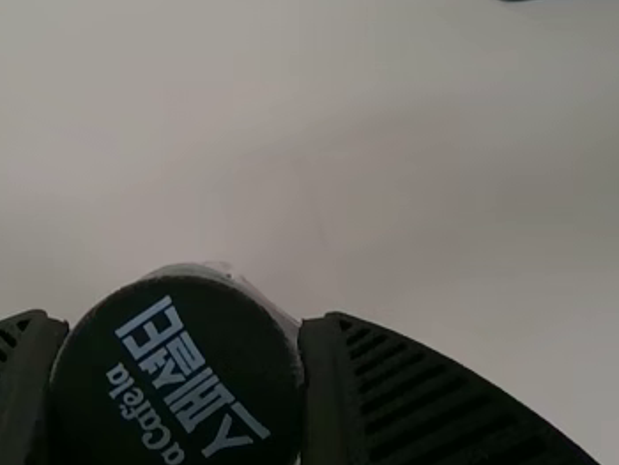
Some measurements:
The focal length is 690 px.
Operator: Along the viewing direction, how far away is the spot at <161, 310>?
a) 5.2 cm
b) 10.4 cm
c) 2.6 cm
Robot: b)
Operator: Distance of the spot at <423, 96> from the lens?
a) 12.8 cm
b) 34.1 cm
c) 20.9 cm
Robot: b)
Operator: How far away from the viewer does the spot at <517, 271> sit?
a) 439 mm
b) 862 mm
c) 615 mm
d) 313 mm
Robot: d)
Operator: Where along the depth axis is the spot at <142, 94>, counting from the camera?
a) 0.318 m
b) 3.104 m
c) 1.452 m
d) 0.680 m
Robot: a)
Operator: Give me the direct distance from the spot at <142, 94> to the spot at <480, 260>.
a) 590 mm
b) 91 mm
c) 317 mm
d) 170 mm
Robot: d)
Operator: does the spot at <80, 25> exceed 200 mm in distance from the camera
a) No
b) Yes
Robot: b)
